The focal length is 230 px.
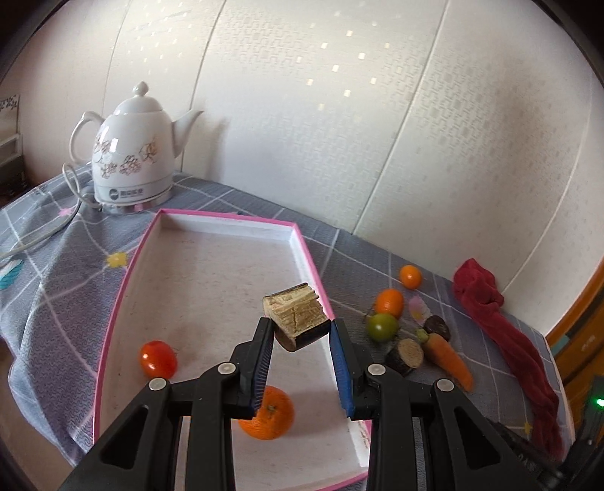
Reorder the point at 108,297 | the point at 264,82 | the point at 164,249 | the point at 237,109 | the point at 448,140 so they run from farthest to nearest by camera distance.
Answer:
the point at 237,109 → the point at 264,82 → the point at 448,140 → the point at 164,249 → the point at 108,297

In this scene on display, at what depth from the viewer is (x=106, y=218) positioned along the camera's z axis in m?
0.250

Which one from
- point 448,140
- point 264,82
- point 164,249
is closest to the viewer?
point 164,249

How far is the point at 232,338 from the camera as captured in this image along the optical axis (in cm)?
19.0

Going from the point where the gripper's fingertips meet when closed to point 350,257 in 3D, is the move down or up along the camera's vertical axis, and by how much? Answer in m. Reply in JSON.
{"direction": "up", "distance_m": 0.043}

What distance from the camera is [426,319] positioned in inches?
11.52

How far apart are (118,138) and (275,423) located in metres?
0.367

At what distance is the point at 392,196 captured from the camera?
36.8 centimetres

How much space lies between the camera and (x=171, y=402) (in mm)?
61

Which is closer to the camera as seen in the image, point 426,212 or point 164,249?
point 164,249

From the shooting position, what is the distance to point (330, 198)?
1.311ft

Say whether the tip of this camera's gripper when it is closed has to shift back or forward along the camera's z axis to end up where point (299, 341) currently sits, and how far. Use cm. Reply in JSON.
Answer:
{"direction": "back", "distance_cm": 1.9}

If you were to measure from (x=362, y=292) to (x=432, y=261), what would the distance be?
21.2cm

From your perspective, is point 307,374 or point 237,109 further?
point 237,109

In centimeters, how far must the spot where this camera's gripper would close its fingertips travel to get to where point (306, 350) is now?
8.7

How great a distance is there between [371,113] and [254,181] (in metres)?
0.245

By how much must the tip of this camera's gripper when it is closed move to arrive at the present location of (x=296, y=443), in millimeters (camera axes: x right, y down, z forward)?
(-2, 98, 3)

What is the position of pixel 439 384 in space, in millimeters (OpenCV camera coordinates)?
(51, 44, 65)

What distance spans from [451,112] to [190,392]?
0.446 metres

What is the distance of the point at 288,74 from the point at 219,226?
11.01 inches

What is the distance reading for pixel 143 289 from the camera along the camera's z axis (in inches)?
7.58

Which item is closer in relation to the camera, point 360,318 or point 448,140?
point 360,318

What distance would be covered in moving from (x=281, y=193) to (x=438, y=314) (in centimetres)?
34.3

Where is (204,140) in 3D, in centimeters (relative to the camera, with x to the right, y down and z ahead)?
(-19.1, -24.6, 38.9)

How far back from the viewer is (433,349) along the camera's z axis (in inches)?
8.74

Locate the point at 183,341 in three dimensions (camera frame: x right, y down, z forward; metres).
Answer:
(-0.099, 0.066, 0.171)

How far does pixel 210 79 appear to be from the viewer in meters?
0.314
